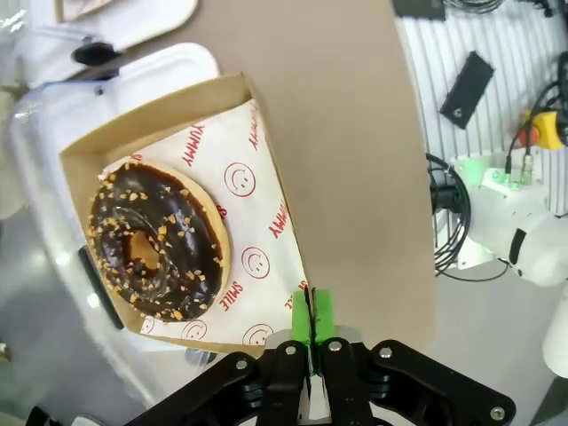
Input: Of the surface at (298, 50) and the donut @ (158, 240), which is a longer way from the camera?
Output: the surface at (298, 50)
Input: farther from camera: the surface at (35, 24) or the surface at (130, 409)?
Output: the surface at (130, 409)
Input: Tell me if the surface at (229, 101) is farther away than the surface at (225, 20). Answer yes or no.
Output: no
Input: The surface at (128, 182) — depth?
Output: 0.144 m
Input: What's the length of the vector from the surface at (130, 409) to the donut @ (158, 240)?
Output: 2.539 m
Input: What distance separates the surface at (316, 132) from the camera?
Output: 0.407 m
